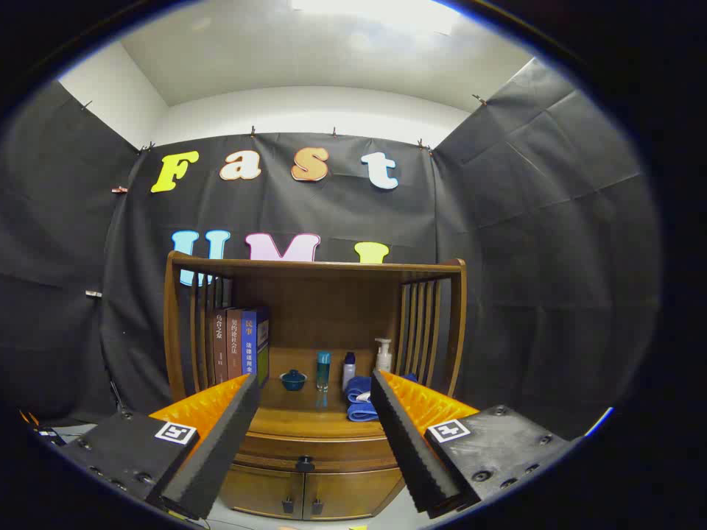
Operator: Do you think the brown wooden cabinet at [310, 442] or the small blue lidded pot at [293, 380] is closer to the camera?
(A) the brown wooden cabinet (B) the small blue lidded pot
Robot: (A) the brown wooden cabinet
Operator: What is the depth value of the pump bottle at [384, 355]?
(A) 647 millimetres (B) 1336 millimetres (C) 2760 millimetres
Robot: (A) 647 millimetres
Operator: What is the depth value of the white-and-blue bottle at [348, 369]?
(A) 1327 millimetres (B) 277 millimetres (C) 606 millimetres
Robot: (C) 606 millimetres
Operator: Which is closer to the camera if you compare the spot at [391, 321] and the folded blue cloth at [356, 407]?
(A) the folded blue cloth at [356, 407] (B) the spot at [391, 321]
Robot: (A) the folded blue cloth at [356, 407]
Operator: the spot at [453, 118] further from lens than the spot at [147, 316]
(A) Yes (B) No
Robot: (A) Yes
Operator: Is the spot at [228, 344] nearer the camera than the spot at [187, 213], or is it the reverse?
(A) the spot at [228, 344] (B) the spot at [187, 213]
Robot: (A) the spot at [228, 344]
